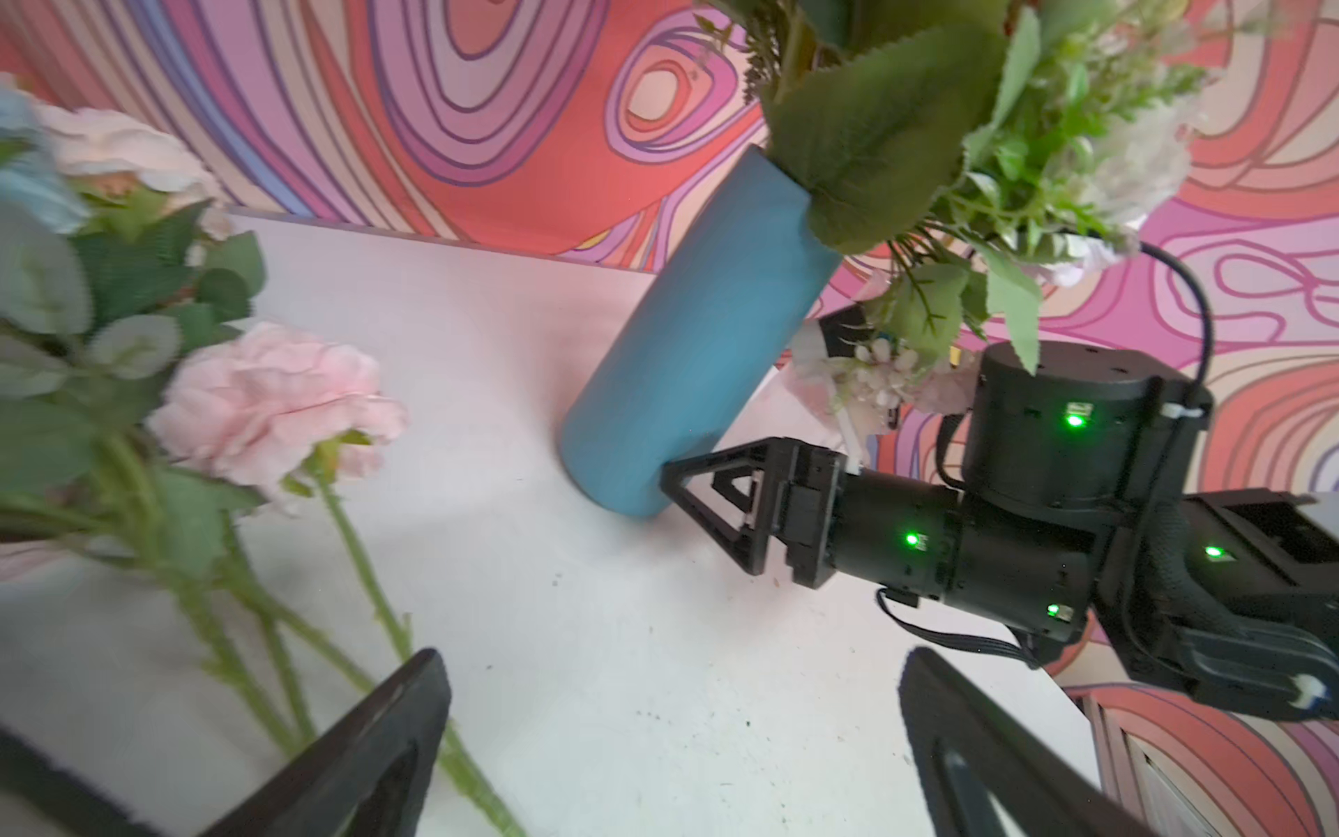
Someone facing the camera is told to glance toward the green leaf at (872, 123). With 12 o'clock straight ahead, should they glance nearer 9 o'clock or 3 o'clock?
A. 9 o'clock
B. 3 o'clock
A.
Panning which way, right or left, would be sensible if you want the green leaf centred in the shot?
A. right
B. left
A.
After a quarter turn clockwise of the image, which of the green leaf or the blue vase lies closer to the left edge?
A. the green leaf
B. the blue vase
B.
